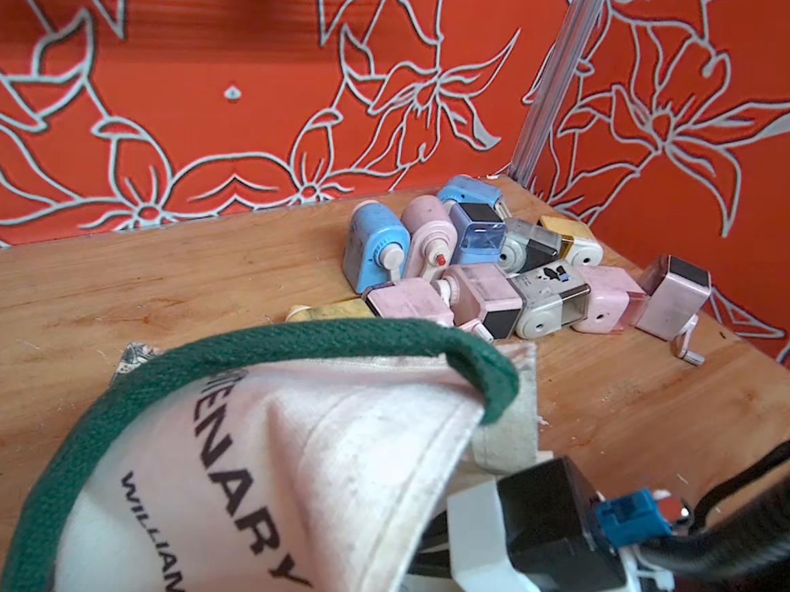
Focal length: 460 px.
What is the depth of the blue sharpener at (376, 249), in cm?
53.5
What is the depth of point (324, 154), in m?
0.664
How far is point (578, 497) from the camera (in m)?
0.145
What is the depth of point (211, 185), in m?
0.602
